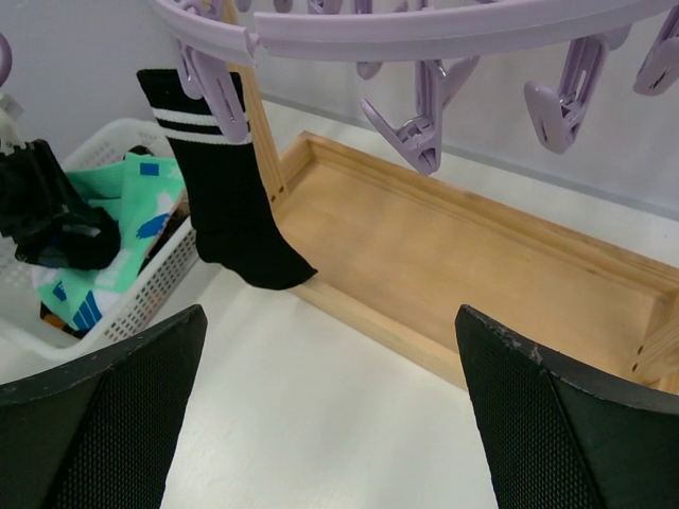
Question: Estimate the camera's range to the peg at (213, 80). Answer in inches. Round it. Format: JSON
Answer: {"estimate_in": 9}

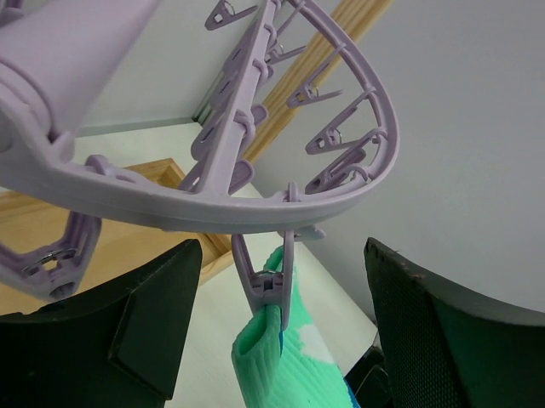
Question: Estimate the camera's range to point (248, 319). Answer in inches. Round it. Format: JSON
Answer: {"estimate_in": 23}

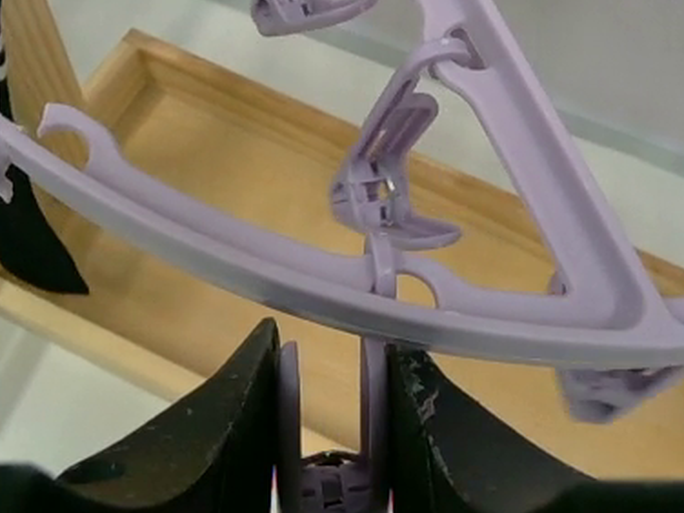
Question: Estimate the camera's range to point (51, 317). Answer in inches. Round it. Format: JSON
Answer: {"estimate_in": 18}

